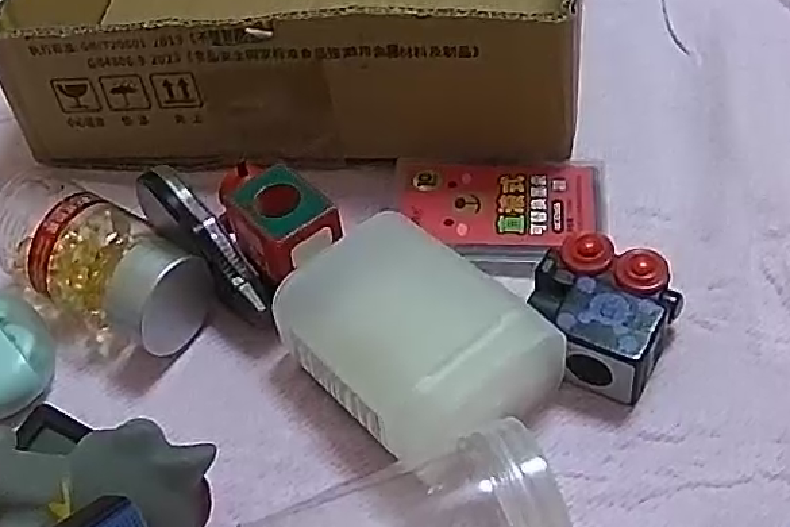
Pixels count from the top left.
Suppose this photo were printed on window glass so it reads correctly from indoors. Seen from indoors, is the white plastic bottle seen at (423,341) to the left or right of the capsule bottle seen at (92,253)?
right
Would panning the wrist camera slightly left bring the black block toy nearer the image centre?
no
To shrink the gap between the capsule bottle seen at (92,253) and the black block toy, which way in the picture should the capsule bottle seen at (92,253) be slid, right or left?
right
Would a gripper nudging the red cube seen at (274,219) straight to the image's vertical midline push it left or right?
right
